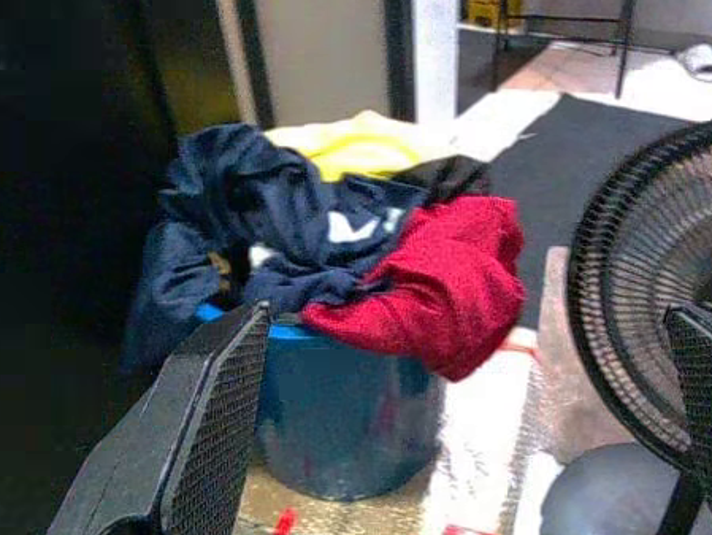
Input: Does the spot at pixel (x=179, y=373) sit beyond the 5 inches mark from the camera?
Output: no
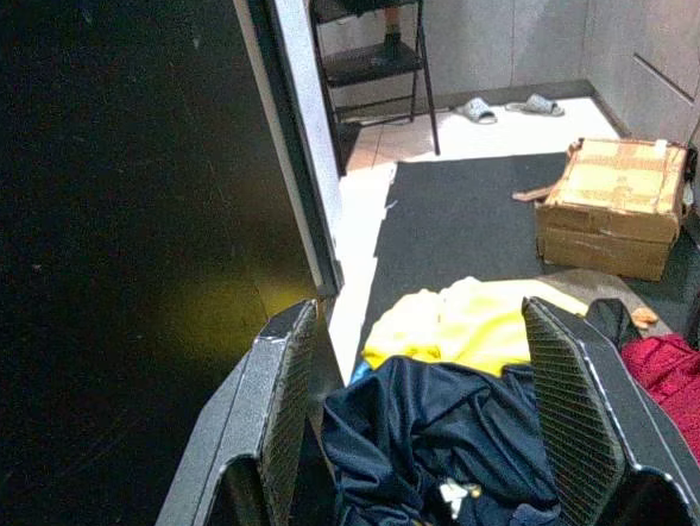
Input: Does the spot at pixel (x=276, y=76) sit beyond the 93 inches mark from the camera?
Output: no
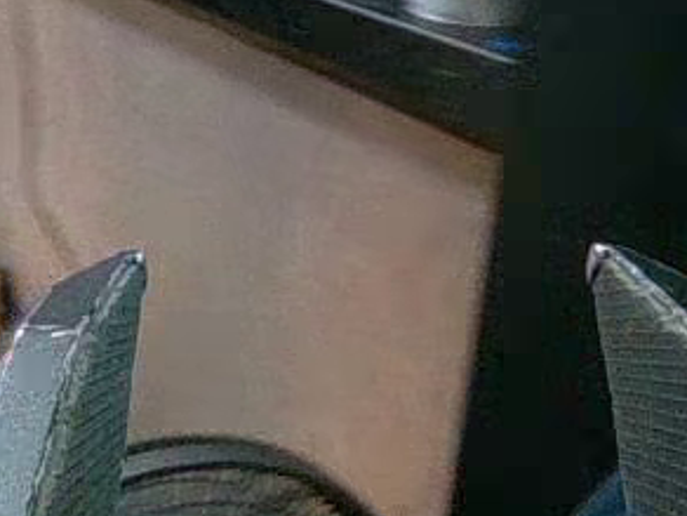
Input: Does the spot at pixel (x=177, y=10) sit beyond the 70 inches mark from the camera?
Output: no
